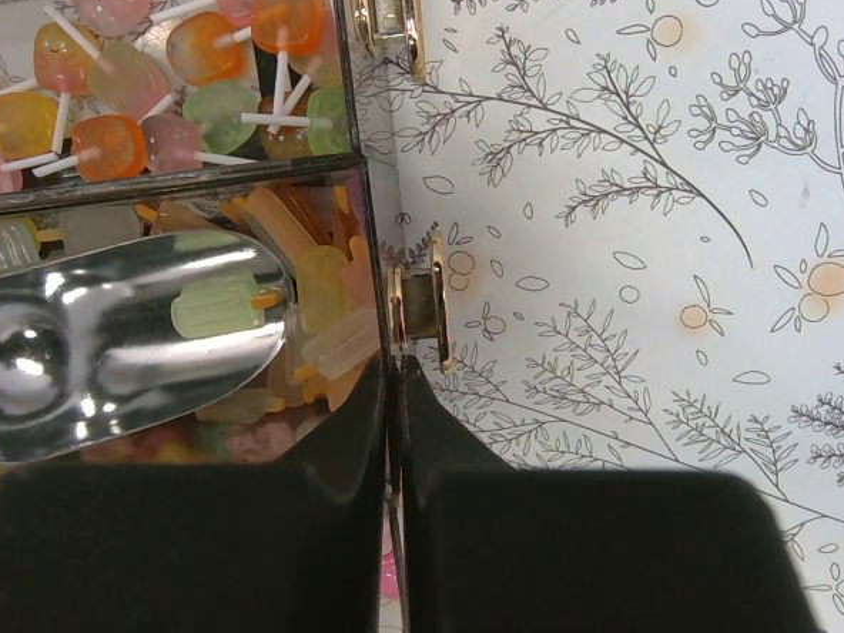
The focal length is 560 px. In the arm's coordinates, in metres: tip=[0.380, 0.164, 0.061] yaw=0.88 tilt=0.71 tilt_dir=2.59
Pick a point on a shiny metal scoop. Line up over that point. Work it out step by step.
Shiny metal scoop: at (67, 358)
Spot straight below the gripper: (411, 330)
Offset right in the image: about -0.098 m
Offset up in the image: about -0.002 m
Image right, in the arm's axes = (cos(yaw), sin(yaw)) = (cos(0.88), sin(0.88)) = (0.637, 0.771)
Image up, in the arm's axes = (-sin(yaw), cos(yaw)) = (-0.771, 0.637)
Move = offset right * image right + offset up * image up = -0.098 * (0.637, 0.771) + (-0.002) * (-0.771, 0.637) = (-0.061, -0.077) m
Target = tip + move = (0.380, 0.164) + (-0.061, -0.077) = (0.319, 0.087) m
Distance to move = sqrt((-0.061)^2 + (-0.077)^2) = 0.098 m
Lined up already (within 0.02 m)? 0.098 >= 0.02, so no
